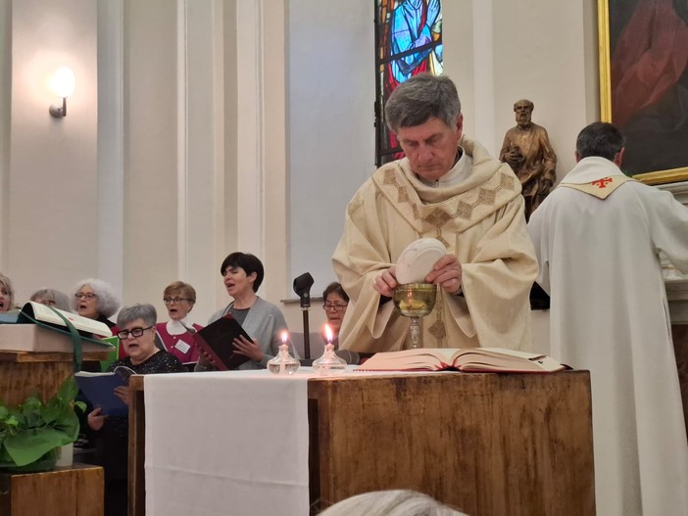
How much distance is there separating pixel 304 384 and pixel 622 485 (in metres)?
3.00

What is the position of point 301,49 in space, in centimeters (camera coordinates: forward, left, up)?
(932, 43, 209)

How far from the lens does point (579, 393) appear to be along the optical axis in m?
2.48

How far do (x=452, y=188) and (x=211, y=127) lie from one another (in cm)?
685

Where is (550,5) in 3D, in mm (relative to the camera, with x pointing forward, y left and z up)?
(6320, -1403, 1720)

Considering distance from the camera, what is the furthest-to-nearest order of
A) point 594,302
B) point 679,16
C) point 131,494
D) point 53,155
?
point 53,155
point 679,16
point 594,302
point 131,494

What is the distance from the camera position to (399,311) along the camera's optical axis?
8.97 ft

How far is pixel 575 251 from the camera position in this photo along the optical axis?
4.83 meters

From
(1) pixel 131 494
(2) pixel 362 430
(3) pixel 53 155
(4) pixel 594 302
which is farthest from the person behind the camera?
(3) pixel 53 155

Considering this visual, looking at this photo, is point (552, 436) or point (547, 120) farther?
point (547, 120)

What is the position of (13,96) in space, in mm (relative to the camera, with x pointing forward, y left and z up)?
(8438, 3004, 1468)

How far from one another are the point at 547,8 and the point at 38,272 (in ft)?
16.3

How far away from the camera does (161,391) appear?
101 inches

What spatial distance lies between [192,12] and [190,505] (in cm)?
804

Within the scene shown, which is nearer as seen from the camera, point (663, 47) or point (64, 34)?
point (663, 47)

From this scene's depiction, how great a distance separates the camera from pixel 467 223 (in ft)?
10.2

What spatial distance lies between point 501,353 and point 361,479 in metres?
0.53

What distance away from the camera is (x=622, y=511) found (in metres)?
4.53

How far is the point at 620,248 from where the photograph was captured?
4.68 m

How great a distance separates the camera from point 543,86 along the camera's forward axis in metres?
6.32

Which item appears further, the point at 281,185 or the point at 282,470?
the point at 281,185

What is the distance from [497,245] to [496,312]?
25 centimetres

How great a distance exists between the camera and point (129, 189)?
939 cm
